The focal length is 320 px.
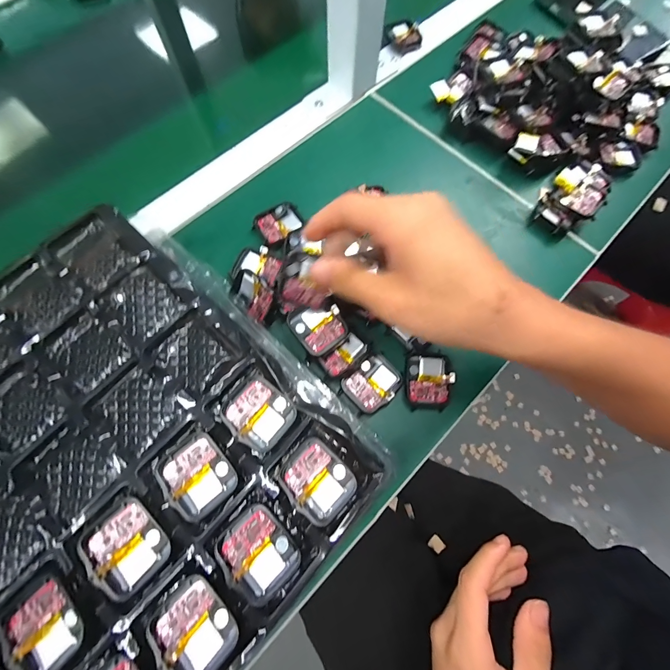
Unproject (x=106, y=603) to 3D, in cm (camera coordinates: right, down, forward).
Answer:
(-11.8, 13.9, 16.5)

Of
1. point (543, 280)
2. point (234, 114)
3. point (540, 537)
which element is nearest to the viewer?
point (543, 280)

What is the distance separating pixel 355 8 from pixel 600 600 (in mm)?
560

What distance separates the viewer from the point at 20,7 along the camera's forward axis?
1.291 feet

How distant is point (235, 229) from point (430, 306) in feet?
0.733

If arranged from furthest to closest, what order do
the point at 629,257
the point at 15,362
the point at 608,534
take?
the point at 608,534
the point at 629,257
the point at 15,362

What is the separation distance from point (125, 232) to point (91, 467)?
6.38 inches

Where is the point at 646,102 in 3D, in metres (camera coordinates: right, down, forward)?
(0.348, -0.259, 0.356)

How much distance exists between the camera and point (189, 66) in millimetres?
611

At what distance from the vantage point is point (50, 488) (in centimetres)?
18.6

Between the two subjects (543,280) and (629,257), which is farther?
(629,257)

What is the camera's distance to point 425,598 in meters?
0.334

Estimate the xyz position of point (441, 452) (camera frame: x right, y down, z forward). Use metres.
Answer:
(0.301, 0.331, 0.899)

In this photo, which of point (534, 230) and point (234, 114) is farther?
point (234, 114)

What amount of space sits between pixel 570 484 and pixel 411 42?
1063mm

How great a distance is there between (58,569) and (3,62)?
0.589 m

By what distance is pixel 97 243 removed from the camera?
0.238 meters

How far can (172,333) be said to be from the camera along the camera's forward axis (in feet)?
0.711

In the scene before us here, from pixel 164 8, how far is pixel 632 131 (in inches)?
27.62

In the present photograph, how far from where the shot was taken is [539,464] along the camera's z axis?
89.3 cm

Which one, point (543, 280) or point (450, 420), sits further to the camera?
point (543, 280)

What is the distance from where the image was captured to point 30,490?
0.185 metres

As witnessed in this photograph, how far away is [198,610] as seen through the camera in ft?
0.566
